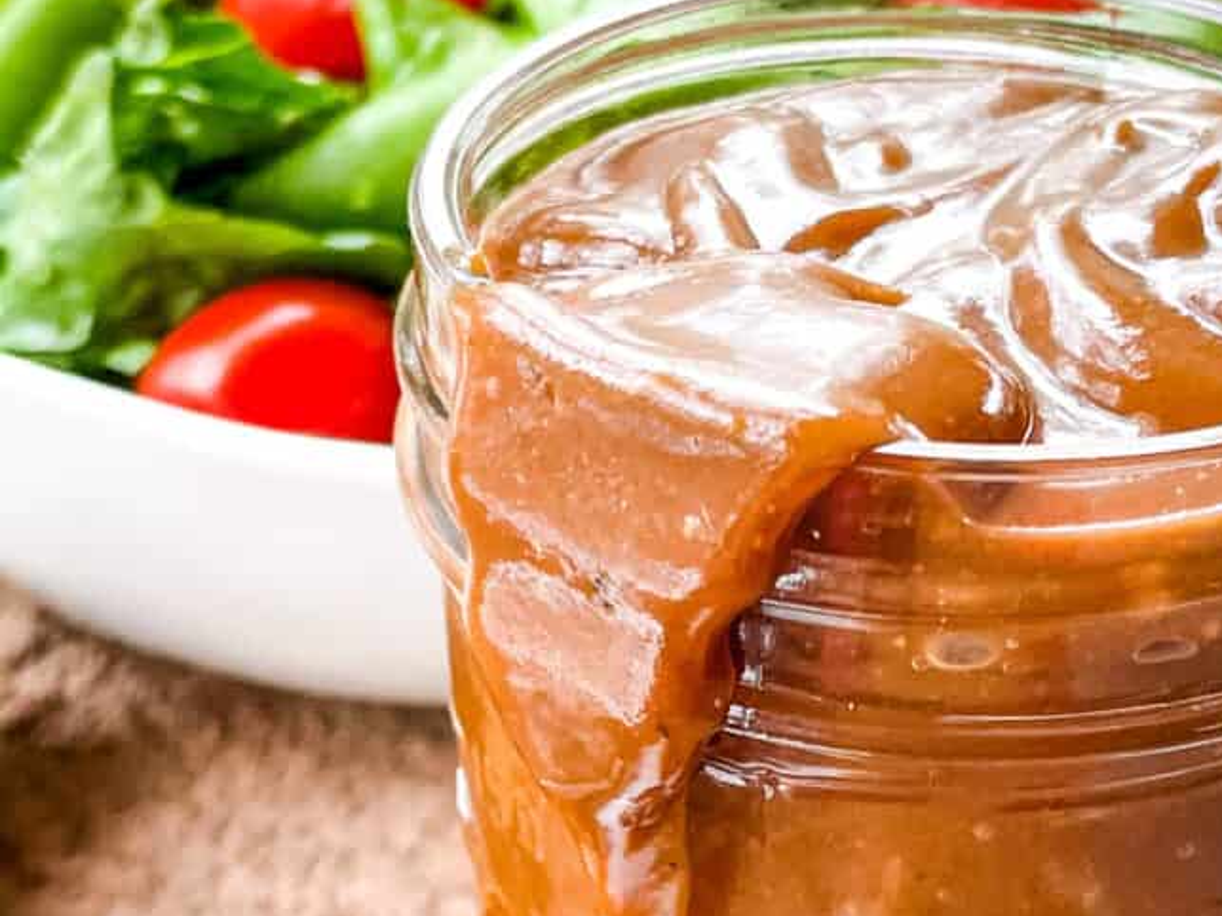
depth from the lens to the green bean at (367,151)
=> Roughly 33.1 cm from the viewpoint.
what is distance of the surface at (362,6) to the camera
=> Around 34.3 cm.
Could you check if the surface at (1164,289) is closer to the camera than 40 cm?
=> yes
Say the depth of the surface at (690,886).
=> That's 20.9 cm.
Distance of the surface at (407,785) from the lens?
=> The surface at (407,785) sits about 30.2 cm away.
